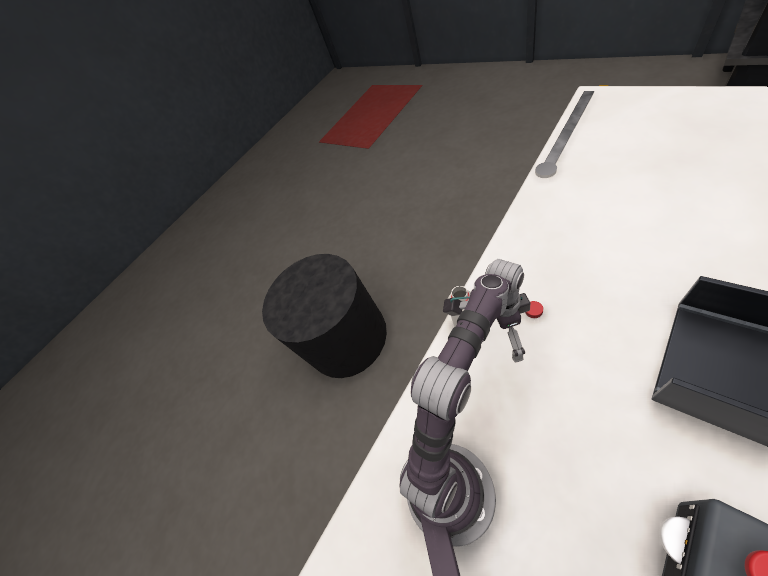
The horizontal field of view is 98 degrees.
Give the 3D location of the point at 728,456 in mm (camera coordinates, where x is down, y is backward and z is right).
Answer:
(297, -588, 607)

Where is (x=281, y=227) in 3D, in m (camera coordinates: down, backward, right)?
(-0.501, -2.768, -0.849)

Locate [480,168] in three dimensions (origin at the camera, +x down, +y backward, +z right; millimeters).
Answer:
(-872, -2439, 704)

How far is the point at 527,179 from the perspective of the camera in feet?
3.575

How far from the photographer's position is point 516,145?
8.068ft

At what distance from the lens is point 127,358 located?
245.4 cm

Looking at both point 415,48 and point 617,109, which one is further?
point 415,48

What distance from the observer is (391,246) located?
2279 millimetres

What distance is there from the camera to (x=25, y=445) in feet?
7.486

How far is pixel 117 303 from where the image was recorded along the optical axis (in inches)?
113.10

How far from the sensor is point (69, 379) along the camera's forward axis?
2.519 metres

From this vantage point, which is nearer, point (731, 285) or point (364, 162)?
point (731, 285)

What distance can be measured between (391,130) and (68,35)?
8.059 feet

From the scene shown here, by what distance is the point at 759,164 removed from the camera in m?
0.875

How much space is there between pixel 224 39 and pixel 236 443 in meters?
3.577

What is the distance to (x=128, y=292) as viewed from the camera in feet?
9.560

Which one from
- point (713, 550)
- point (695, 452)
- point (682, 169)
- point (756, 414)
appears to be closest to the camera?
point (713, 550)

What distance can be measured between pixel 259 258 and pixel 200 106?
1798mm

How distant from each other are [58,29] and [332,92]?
2.342 meters

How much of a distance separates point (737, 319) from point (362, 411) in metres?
1.438

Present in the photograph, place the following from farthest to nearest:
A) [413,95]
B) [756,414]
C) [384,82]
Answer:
[384,82]
[413,95]
[756,414]

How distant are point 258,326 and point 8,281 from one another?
206.6 cm
